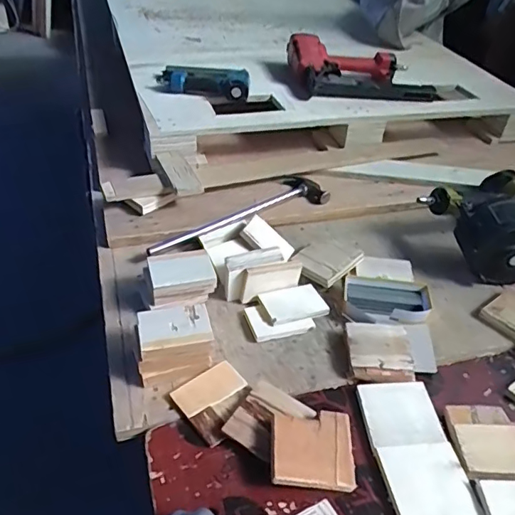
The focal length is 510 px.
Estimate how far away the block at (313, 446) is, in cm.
56.8
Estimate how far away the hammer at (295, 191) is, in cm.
91.2
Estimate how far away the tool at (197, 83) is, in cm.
107.2
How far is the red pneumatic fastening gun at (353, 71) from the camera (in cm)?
117.0
